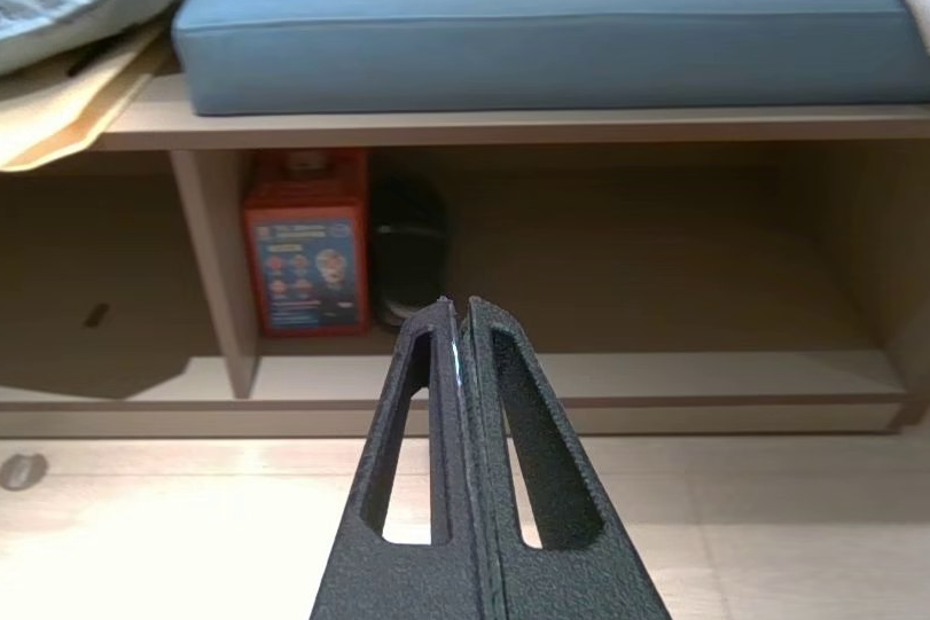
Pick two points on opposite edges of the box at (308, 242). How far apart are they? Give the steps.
Real size ~ 13.5 cm
Opposite edges: (248, 244), (365, 242)
Apparent size = sqrt((365 - 248)**2 + (244 - 242)**2) = 117 px
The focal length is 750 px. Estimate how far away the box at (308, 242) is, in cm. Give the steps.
Depth = focal length * real size / apparent size = 750 * 13.5 / 117 = 86.5 cm
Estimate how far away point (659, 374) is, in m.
0.913
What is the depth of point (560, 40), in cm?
61.3
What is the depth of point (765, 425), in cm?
92.3
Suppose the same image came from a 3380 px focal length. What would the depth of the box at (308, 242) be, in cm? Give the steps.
Depth = focal length * real size / apparent size = 3380 * 13.5 / 117 = 390.0 cm
